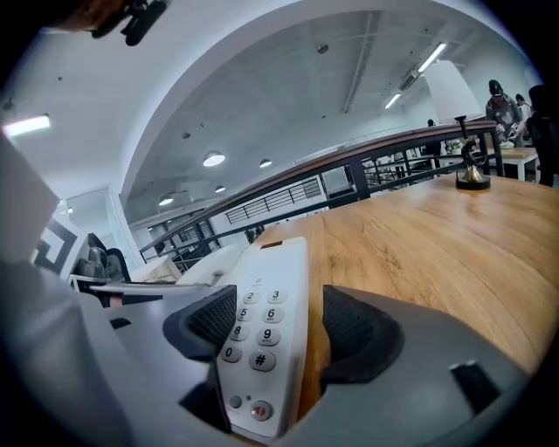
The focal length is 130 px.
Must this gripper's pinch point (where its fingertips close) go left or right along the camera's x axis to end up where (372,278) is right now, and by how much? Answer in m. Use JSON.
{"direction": "right", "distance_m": 0.134}

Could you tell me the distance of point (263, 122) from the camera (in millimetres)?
4010

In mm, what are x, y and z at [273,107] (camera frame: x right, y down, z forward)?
(-147, -3555, 3387)

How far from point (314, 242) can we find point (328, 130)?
662.5cm

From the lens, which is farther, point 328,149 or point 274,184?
point 328,149

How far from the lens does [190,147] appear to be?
3487mm

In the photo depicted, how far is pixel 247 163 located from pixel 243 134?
2159mm

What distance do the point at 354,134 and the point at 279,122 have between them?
11.370 ft

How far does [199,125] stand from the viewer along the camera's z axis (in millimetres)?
2823

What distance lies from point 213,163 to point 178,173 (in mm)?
3108

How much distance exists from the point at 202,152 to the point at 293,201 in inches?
178.87

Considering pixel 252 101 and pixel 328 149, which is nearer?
pixel 252 101

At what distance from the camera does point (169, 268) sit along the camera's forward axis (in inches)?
37.37

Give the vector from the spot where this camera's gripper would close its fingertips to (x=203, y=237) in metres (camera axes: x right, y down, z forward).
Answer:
(-0.688, 0.093, 1.011)

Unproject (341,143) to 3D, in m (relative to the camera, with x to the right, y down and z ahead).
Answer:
(2.879, -3.578, 5.243)

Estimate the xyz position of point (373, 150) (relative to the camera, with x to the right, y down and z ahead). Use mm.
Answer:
(449, -335, 502)

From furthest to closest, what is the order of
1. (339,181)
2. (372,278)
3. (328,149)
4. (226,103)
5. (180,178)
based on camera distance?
(339,181), (328,149), (180,178), (226,103), (372,278)

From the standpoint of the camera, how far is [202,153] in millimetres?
4149

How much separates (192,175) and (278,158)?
161.43 inches

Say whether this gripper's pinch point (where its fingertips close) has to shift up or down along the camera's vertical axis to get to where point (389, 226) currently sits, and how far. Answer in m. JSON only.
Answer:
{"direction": "up", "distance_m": 0.041}

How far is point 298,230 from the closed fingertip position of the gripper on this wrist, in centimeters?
35.0

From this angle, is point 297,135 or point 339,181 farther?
point 339,181

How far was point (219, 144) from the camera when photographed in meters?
4.173

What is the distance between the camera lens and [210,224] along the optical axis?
721.3 cm

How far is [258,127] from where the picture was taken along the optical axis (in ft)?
13.797

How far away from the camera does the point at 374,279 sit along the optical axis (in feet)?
0.474

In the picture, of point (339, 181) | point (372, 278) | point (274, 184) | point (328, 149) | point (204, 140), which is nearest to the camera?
point (372, 278)
